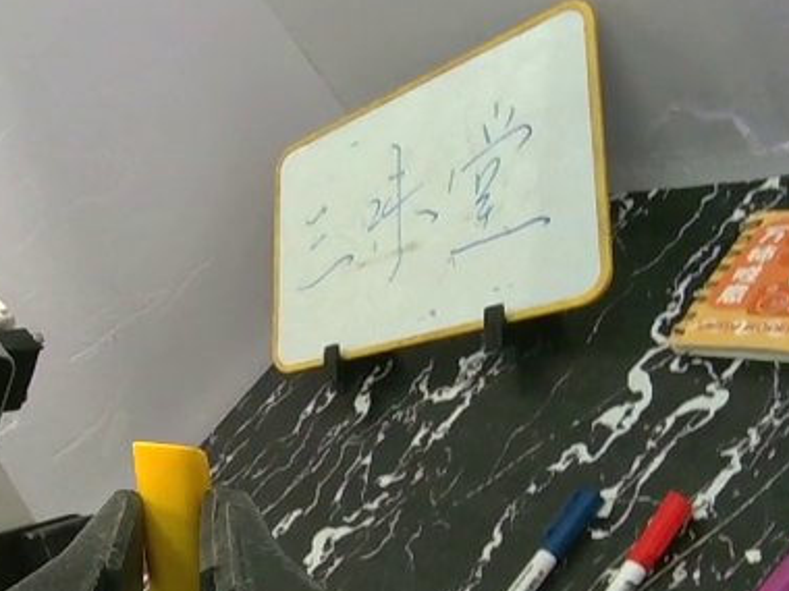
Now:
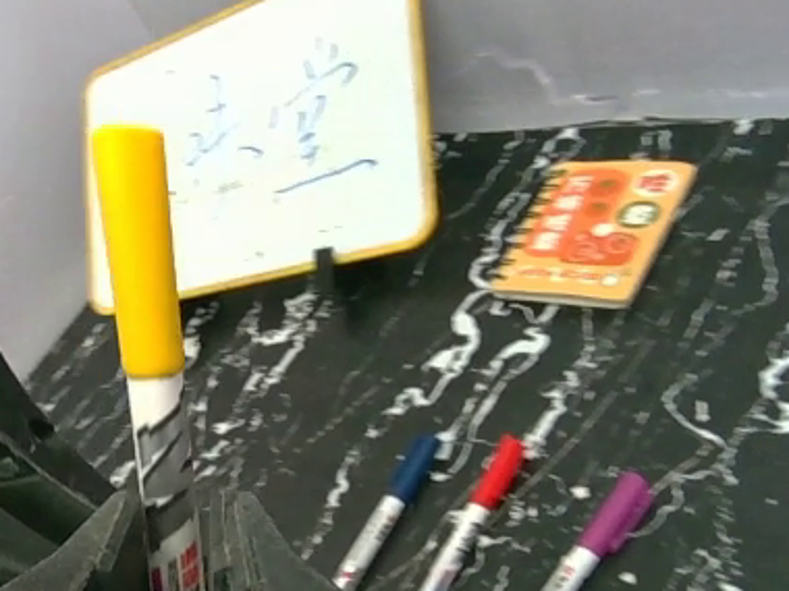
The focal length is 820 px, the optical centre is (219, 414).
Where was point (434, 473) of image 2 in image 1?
[595, 530]
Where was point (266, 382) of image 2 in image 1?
[432, 437]
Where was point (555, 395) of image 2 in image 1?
[733, 453]
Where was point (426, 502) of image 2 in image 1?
[583, 560]
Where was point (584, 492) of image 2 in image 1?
[757, 555]
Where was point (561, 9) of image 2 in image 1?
[758, 55]
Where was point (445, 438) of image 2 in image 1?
[608, 495]
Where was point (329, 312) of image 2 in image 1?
[499, 369]
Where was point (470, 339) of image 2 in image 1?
[643, 395]
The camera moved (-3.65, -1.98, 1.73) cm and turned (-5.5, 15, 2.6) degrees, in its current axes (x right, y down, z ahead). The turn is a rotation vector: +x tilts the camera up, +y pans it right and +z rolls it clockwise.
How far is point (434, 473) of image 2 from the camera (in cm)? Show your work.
Same point in image 1: (595, 530)
Lens distortion: small
Corrected for the turn = (595, 530) rotated by (5.5, -15, -2.6) degrees = (359, 433)
Parallax in x = 359 − 434 = -75 px
Pixels from centre = 359 − 219 = 140 px
Depth = (focal length × move right − pixels from centre × move ahead) / parallax = (820 × (-3.65) − 140 × 1.73) / (-75) = (-2993 − 242.2) / (-75) = -3235.2 / (-75) = 43.1 cm
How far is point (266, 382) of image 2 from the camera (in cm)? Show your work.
Same point in image 1: (432, 437)
Lens distortion: small
Corrected for the turn = (432, 437) rotated by (5.5, -15, -2.6) degrees = (212, 354)
Parallax in x = 212 − 266 = -54 px
Pixels from centre = 212 − 219 = -7 px
Depth = (focal length × move right − pixels from centre × move ahead) / parallax = (820 × (-3.65) − (-7) × 1.73) / (-54) = (-2993 − (-12.11)) / (-54) = -2980.89 / (-54) = 55.2 cm
